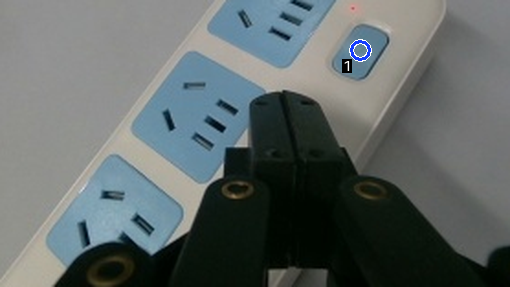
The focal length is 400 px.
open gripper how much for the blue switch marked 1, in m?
0.011 meters

